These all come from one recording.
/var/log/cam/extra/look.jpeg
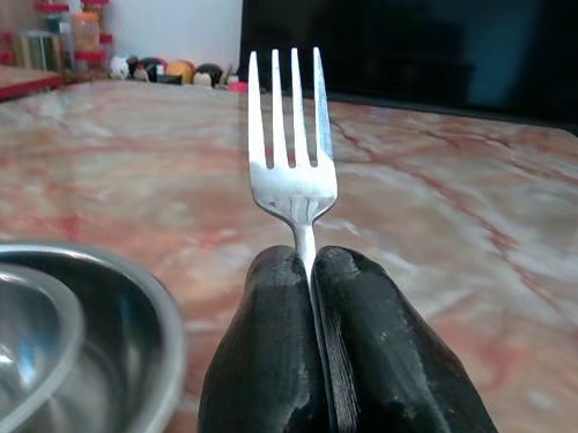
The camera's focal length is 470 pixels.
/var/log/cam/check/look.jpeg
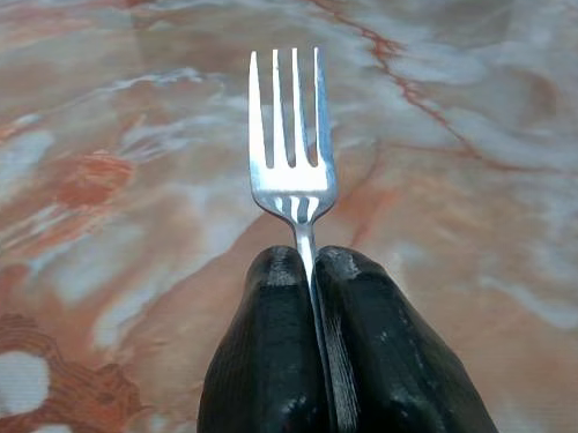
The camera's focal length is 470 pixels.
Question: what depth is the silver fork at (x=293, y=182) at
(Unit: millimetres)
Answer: 134mm.

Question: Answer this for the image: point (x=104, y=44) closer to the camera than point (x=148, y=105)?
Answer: No.

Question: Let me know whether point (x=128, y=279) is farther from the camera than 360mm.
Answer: No.

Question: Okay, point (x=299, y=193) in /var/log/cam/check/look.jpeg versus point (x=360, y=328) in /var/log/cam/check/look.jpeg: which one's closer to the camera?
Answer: Point (x=360, y=328) in /var/log/cam/check/look.jpeg.

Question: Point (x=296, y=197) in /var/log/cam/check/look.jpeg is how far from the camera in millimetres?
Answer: 131mm.

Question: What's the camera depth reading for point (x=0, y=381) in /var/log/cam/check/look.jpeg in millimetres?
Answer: 142mm.

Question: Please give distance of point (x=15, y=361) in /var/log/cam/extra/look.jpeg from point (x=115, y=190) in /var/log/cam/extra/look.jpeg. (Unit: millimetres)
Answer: 248mm.

